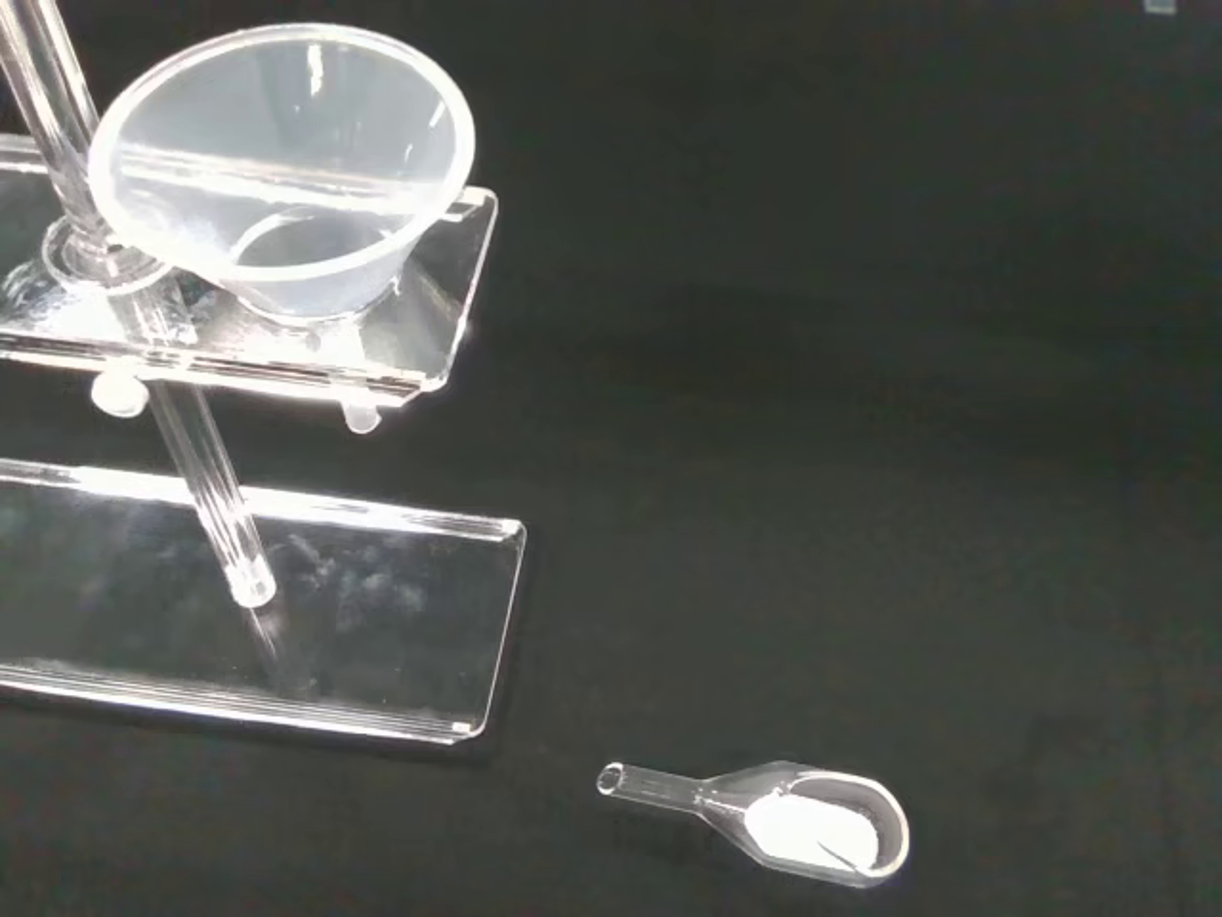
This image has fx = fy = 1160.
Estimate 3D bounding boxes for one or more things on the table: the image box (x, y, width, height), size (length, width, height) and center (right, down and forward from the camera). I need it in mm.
- clear glass scoop: [598, 762, 311, 126]; [104, 31, 16]; [48, 122, 403] mm

